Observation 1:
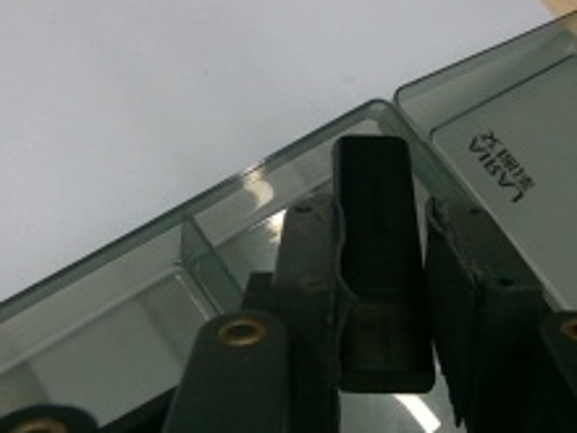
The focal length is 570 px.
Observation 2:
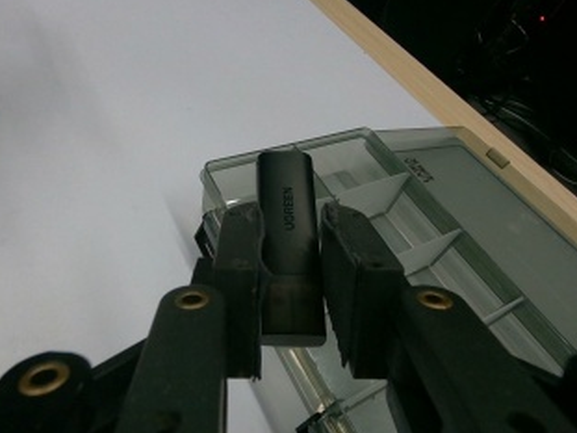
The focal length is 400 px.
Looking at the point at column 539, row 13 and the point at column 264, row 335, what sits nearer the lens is the point at column 264, row 335.
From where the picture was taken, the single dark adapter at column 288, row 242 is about 0.095 meters away.
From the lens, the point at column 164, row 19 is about 0.406 meters away.
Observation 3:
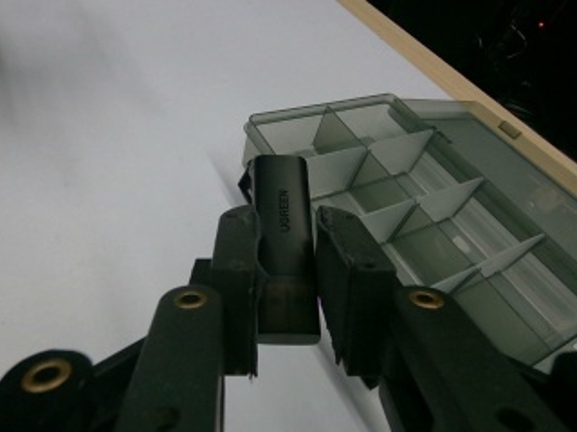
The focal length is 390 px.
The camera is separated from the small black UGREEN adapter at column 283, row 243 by 0.096 meters.
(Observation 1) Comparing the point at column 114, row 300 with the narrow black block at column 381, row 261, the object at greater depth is the point at column 114, row 300.
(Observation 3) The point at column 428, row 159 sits 0.302 meters from the camera.
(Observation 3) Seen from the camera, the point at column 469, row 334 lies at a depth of 0.063 meters.
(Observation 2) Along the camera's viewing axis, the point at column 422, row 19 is 1.596 meters out.
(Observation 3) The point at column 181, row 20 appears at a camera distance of 0.400 meters.
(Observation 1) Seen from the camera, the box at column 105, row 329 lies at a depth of 0.161 meters.
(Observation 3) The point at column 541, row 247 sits 0.248 meters from the camera.
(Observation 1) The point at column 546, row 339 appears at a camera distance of 0.066 meters.
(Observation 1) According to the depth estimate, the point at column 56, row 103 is 0.186 meters from the camera.
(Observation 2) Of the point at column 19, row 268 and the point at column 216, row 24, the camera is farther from the point at column 216, row 24.
